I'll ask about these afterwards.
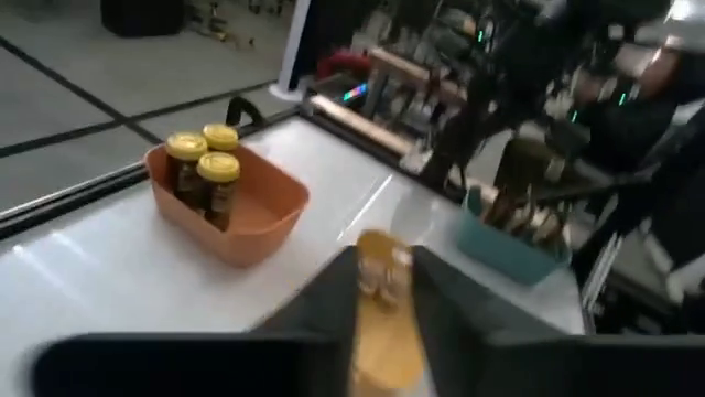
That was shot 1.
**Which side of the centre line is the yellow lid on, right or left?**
left

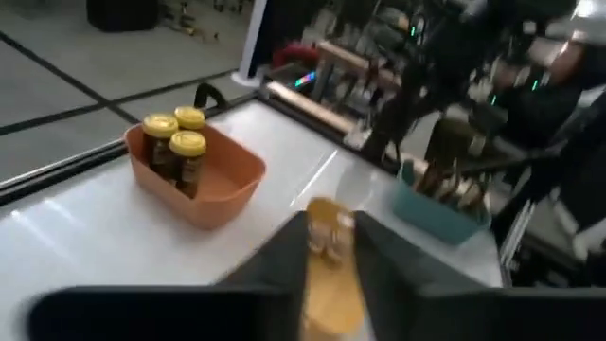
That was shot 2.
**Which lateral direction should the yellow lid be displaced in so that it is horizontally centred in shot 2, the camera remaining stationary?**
right

